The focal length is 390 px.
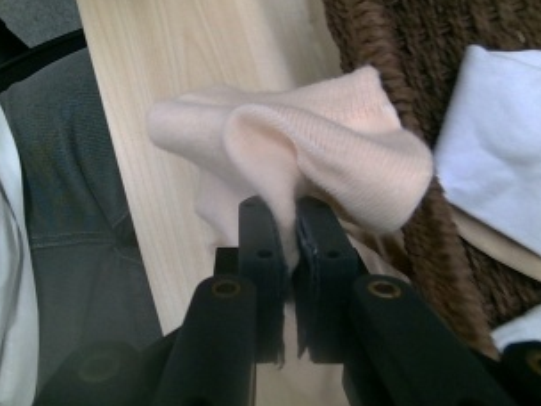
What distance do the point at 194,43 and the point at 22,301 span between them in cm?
25.2

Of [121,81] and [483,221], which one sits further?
[121,81]

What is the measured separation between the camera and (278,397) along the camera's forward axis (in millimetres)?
227

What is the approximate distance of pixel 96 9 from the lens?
266 millimetres

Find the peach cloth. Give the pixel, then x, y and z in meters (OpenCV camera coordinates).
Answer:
[296,150], at (0.006, -0.013, 0.098)

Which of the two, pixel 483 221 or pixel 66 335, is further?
pixel 66 335

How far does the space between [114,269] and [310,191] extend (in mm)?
291

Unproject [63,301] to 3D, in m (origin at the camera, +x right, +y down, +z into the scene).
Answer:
(-0.181, 0.086, 0.326)

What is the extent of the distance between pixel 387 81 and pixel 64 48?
1.529ft

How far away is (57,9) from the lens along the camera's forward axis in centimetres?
103.0

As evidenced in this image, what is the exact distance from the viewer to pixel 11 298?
305mm

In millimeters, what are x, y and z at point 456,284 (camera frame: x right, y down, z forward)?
(52, 23, 112)

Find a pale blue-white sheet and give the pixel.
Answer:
[538,150]

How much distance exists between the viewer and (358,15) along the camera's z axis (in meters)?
0.117

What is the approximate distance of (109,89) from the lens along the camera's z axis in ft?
0.850

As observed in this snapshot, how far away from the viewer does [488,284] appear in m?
0.206

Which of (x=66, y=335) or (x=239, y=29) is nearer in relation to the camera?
(x=239, y=29)

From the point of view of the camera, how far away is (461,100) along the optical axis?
19.6 centimetres
